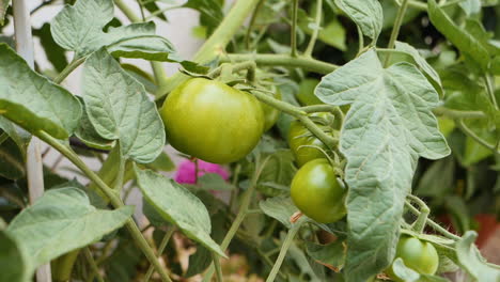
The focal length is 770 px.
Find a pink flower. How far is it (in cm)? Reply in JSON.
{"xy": [202, 169], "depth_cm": 82.6}
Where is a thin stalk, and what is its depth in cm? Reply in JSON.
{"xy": [283, 61], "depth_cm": 62.1}
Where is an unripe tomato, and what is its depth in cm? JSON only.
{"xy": [212, 121], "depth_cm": 48.5}
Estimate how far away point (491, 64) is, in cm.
64.6
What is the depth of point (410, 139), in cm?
46.0
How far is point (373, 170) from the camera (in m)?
0.430
